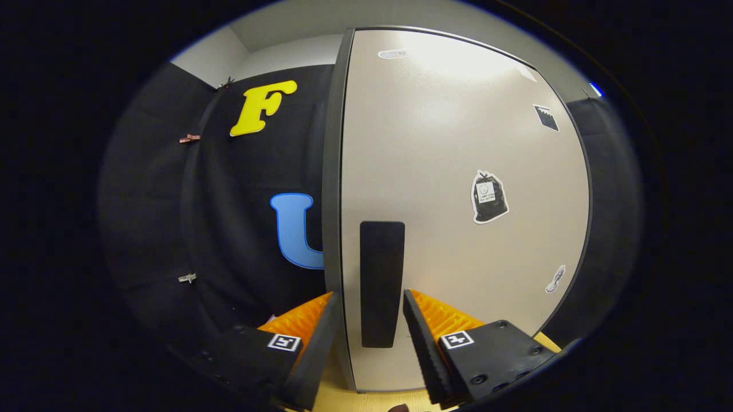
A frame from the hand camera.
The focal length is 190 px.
How far apart are point (299, 267) and point (409, 167) in real space, point to point? (in millimetres) A rough figure will do. Spell it out.

Six hundred fourteen millimetres

How far away from the viewer does point (301, 99) sit? (in millimetres) A rough figure will do. Spell it out.

Five hundred ninety-eight millimetres

distance from camera to point (438, 131)? (in millimetres) A rough figure will do. Spell it out.

One hundred forty-seven millimetres

how far past point (409, 167) is point (299, 267), depth-wise
(in millimetres) A rough figure will do. Spell it out.

Four hundred sixty-eight millimetres

how far away is point (258, 274) from point (416, 115)
(in millimetres) A rough figure will do. Spell it out.

Seven hundred sixty-one millimetres

Point (301, 99) to point (246, 292), how far? (in millimetres) A rough figure will do. Spell it out.

Nine hundred forty-four millimetres

